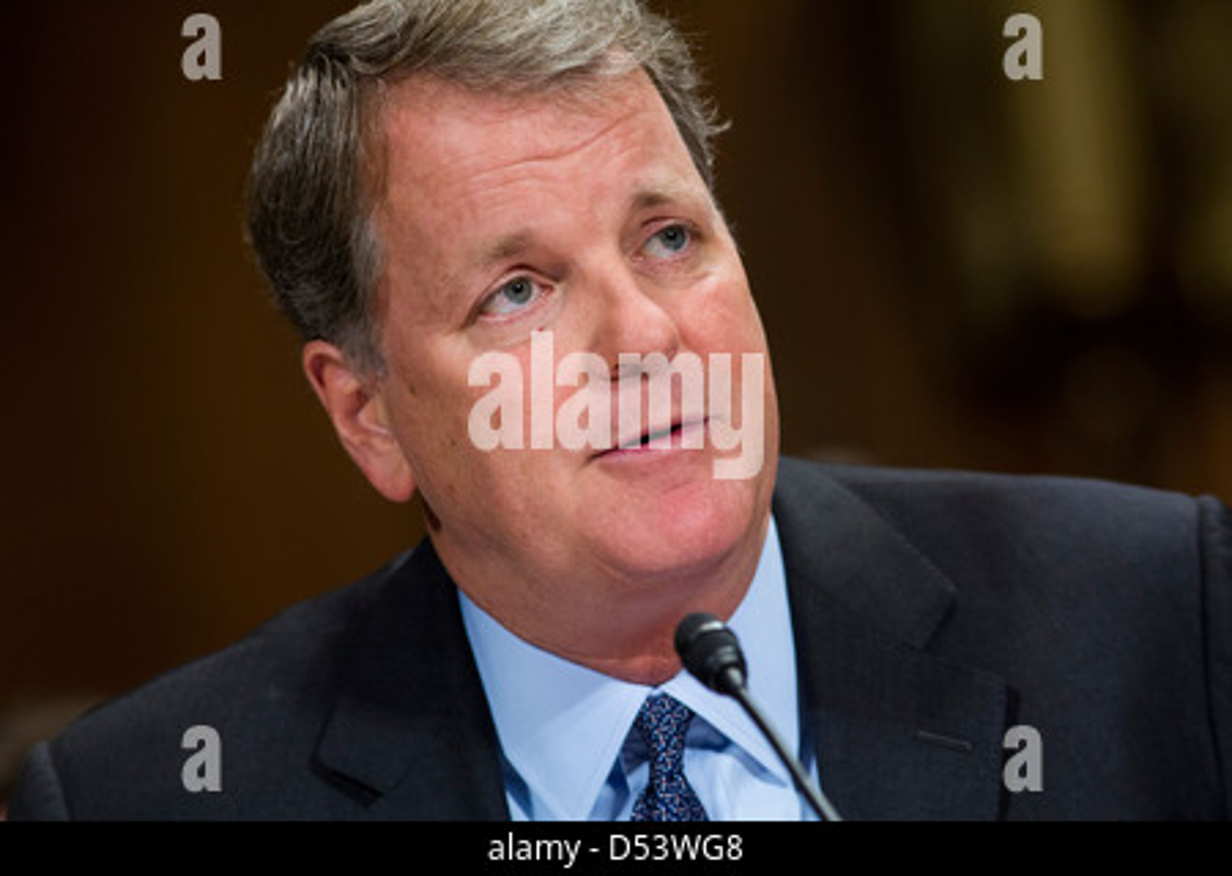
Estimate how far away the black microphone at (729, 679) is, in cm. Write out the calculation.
Edge pixels: (700, 612), (821, 820)
Actual size across the view ≈ 8.0 cm
Size in pixels = √((821 − 700)² + (820 − 612)²) = 241 px
Focal length ≈ 5970 px
Depth = focal length × actual size ÷ size in pixels = 5970 × 8.0 ÷ 241 = 198.2 cm
